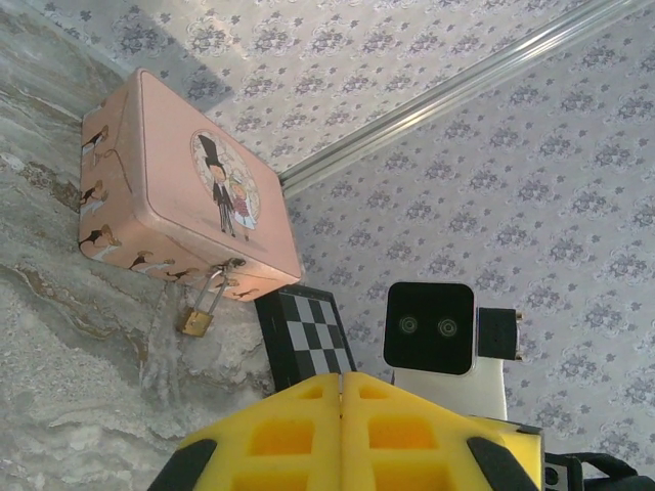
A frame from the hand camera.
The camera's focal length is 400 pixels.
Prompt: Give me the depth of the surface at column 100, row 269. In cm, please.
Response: In camera coordinates, the surface at column 100, row 269 has a depth of 35.6 centimeters.

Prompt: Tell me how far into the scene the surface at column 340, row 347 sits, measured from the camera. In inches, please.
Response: The depth of the surface at column 340, row 347 is 25.1 inches.

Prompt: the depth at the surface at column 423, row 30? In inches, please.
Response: The estimated depth of the surface at column 423, row 30 from the camera is 25.2 inches.

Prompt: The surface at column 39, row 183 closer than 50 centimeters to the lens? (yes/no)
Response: Yes.

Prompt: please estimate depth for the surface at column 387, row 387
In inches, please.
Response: In camera coordinates, the surface at column 387, row 387 has a depth of 3.2 inches.

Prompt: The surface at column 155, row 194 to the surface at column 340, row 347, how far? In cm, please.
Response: A string stretched from the surface at column 155, row 194 to the surface at column 340, row 347 would measure 40.2 centimeters.

